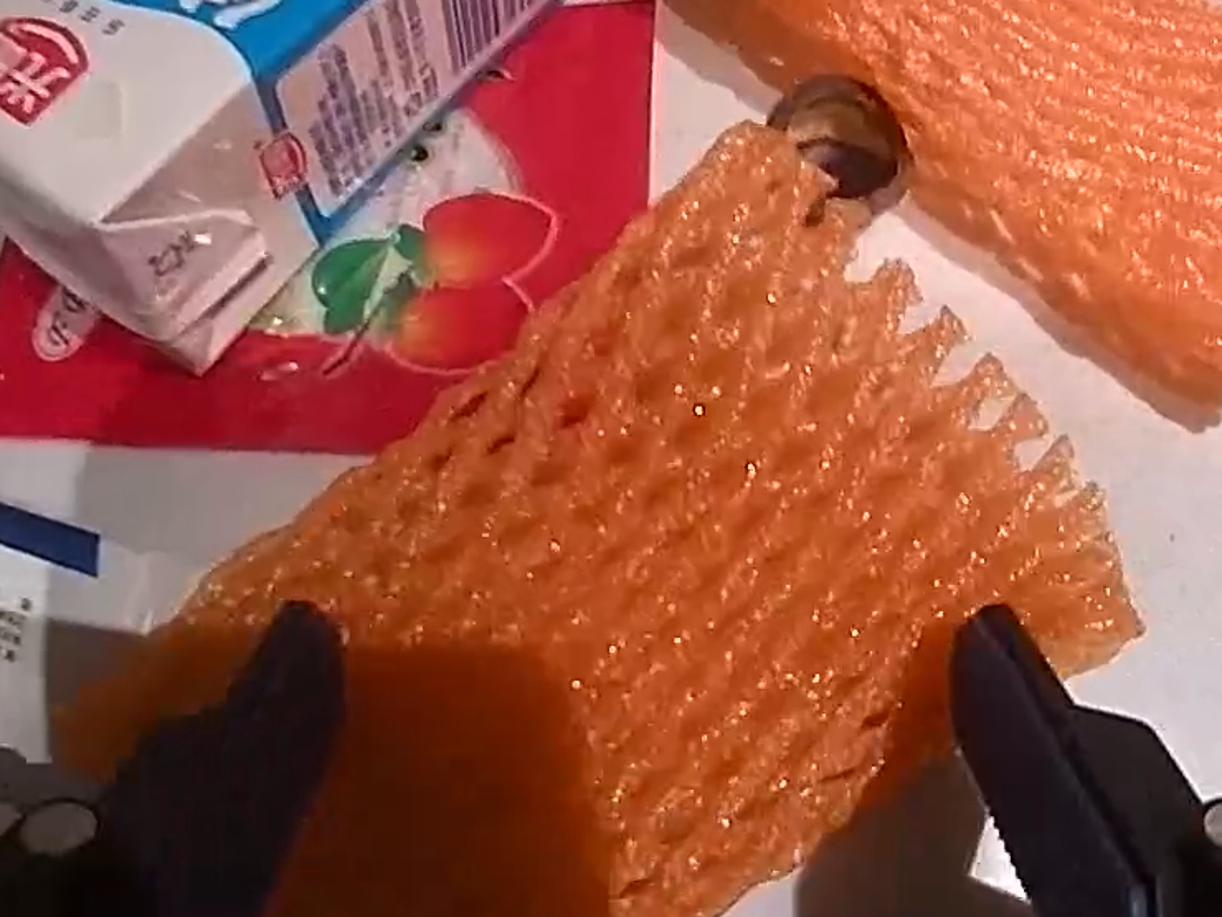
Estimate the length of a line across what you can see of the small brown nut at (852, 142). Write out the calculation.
True size ≈ 2.3 cm
Endpoints: (798, 82), (896, 190)
Size in the image = √((896 − 798)² + (190 − 82)²) = 146 px
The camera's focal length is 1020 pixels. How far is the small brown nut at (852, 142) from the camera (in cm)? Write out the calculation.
Depth = focal length × true size / size in the image = 1020 × 2.3 / 146 = 16.1 cm
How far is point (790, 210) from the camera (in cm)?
14.0
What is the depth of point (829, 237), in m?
0.14
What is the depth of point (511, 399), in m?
0.13
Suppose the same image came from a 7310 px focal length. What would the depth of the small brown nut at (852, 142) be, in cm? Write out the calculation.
Depth = focal length × true size / size in the image = 7310 × 2.3 / 146 = 115.2 cm
